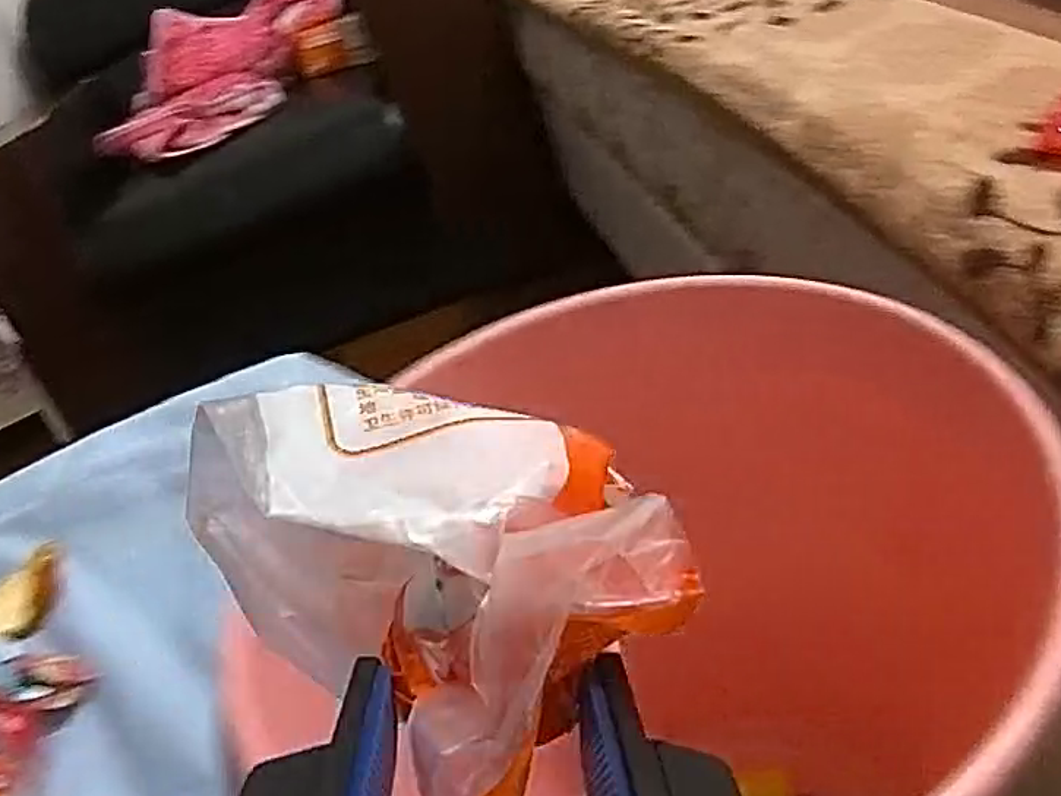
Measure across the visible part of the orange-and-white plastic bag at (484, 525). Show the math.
True span ≈ 5.5 cm
Edges: (308, 673), (592, 436)
Span in pixels = √((592 − 308)² + (673 − 436)²) = 370 px
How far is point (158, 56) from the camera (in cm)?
139.9
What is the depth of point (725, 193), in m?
0.66
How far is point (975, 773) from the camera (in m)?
0.14
